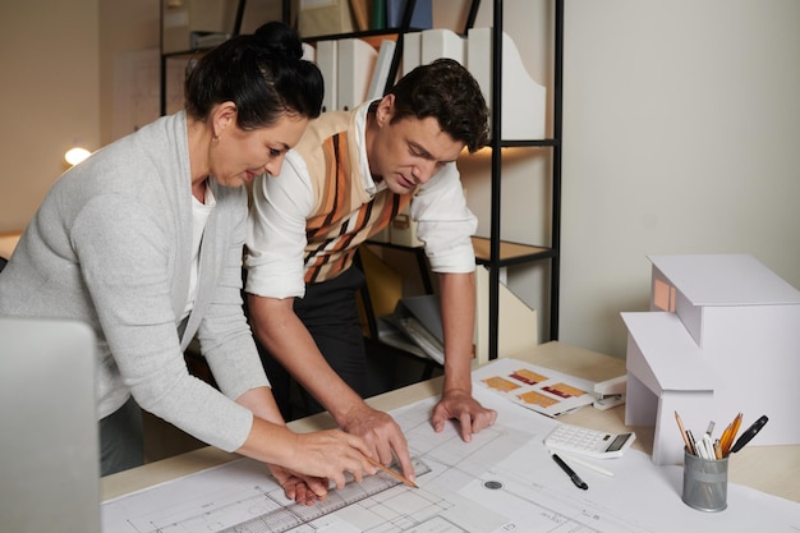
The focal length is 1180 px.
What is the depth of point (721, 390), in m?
2.286
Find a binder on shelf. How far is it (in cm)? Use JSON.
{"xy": [513, 86], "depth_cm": 297.4}
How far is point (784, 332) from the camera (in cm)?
229.9
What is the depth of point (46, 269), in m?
2.092
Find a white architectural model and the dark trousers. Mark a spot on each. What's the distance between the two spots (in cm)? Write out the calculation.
White architectural model: pixel (715, 352), depth ≈ 231.0 cm
Dark trousers: pixel (329, 336), depth ≈ 285.3 cm
Difference across the image ≈ 78.6 cm
Depth difference = 285.3 − 231.0 = 54.3 cm
Distance = √(difference across the image² + depth difference²) = √(78.6² + 54.3²) = 95.5 cm
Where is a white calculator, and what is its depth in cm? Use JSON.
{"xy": [588, 441], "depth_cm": 230.5}
